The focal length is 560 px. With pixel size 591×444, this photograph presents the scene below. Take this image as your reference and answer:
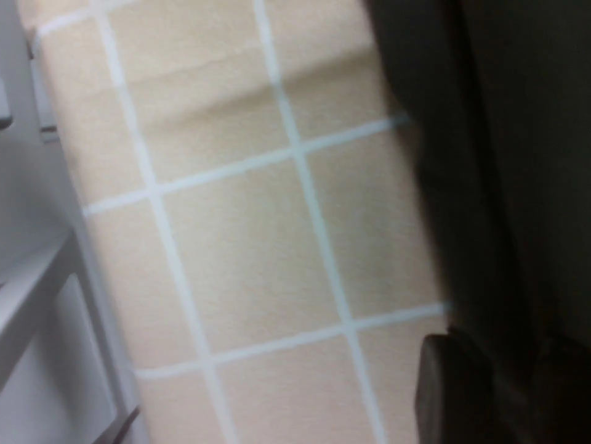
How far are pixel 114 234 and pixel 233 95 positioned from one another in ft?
0.16

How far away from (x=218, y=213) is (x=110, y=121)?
3.8 cm

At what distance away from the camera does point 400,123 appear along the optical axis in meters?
0.14

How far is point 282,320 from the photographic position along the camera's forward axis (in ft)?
0.48

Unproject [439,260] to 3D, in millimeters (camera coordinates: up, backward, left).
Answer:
(-10, -139, -36)

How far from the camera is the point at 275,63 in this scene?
5.49 inches

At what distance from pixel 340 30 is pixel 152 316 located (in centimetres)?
8.8

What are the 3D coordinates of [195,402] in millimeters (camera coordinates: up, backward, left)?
(-50, -152, 27)

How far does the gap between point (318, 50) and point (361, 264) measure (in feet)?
0.18

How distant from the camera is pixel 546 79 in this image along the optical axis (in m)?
0.13

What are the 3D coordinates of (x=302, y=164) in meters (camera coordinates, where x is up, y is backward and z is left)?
(0.015, -0.141, -0.002)

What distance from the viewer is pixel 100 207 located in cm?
15.0

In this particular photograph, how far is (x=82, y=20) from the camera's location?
147mm

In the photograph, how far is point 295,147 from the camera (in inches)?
5.55

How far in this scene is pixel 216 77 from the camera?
0.14 metres

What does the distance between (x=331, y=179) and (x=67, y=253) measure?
0.873ft

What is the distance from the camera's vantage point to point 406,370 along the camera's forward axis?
0.467 feet
